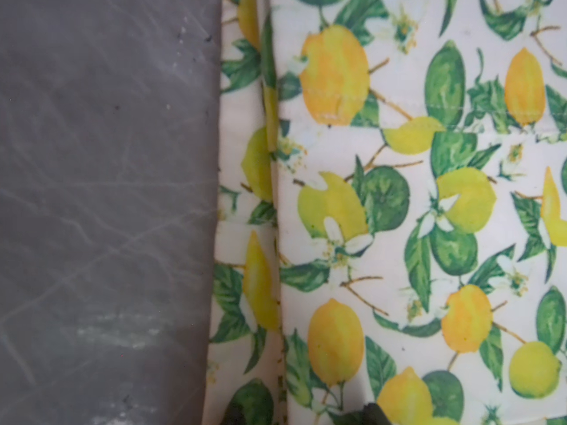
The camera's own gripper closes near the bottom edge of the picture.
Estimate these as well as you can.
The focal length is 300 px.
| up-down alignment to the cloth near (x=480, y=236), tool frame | up 4 cm |
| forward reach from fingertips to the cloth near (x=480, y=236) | 4 cm |
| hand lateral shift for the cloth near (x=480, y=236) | right 6 cm |
